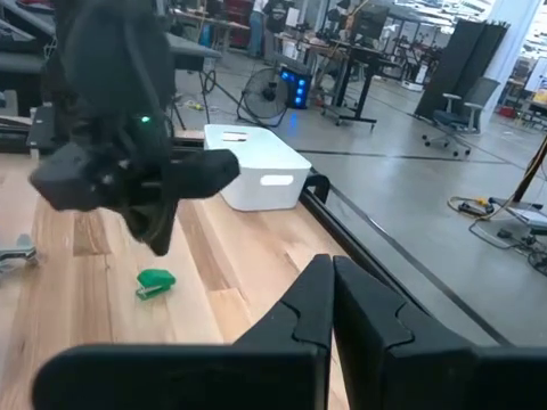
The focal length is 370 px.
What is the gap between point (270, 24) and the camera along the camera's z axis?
15.900 ft

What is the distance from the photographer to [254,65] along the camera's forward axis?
493.7cm

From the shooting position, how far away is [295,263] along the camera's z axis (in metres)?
0.51

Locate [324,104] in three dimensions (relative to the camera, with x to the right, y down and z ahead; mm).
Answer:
(727, -1426, 5213)

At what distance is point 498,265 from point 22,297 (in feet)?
9.03

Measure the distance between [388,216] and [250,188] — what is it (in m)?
2.36

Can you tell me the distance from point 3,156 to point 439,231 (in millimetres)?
2711

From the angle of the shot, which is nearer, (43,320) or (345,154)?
(43,320)

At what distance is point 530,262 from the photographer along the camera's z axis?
255.7cm

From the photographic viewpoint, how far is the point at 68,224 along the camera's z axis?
1.590 feet

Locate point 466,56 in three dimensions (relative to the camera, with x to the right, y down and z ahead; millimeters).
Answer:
(2655, -2042, 4903)

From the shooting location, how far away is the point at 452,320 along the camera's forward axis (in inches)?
72.56

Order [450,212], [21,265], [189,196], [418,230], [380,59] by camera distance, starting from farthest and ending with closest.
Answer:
1. [380,59]
2. [450,212]
3. [418,230]
4. [21,265]
5. [189,196]

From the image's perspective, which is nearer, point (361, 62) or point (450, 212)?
point (450, 212)

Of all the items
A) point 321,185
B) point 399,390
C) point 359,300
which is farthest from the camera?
point 321,185

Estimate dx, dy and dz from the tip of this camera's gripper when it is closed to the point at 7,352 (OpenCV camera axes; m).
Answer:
(-0.236, 0.103, 0.208)

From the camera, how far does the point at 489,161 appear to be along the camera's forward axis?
480.2 cm

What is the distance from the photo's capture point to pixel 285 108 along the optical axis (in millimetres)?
4451

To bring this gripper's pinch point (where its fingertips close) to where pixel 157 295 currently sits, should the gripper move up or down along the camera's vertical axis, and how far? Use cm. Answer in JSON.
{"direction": "down", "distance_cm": 7.8}

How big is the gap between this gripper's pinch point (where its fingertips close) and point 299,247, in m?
0.44

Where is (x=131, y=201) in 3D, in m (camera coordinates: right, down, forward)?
(-0.124, -0.003, 0.335)

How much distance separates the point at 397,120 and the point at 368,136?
1201 mm

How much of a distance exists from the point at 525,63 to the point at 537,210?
260.8 centimetres

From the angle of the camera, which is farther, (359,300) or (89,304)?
(89,304)

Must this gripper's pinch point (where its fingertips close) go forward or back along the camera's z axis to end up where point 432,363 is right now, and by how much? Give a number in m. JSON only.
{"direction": "back", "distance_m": 0.066}

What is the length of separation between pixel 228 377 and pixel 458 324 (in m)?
2.12

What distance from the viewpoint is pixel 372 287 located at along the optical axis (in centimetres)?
8.0
